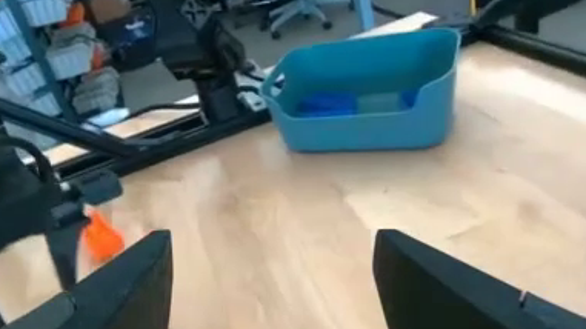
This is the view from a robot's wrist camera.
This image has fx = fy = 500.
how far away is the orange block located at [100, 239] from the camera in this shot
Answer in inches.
about 19.2 in

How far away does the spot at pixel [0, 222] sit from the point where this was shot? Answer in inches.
about 11.3 in

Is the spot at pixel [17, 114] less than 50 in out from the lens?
yep

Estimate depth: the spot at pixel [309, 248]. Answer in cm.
about 43.5 cm

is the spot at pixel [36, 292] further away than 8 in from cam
yep

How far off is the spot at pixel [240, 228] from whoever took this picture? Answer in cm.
about 48.0 cm

